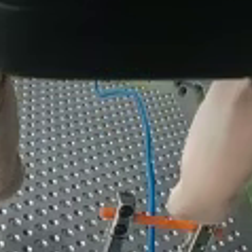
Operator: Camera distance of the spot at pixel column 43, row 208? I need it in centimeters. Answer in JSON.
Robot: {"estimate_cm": 49.2}
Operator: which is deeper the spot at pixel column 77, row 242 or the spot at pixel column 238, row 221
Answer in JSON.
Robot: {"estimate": "spot at pixel column 238, row 221"}
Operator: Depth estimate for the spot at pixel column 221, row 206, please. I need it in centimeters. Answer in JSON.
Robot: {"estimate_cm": 15.8}
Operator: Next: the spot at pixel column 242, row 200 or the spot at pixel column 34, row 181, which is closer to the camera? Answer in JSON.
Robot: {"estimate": "spot at pixel column 34, row 181"}
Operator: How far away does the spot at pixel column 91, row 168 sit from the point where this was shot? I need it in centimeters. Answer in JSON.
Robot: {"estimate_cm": 57.8}
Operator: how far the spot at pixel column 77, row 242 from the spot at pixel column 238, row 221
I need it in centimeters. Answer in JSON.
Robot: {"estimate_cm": 17.0}
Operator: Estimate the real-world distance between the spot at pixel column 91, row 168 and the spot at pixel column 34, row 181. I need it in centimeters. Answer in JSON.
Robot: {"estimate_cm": 7.0}
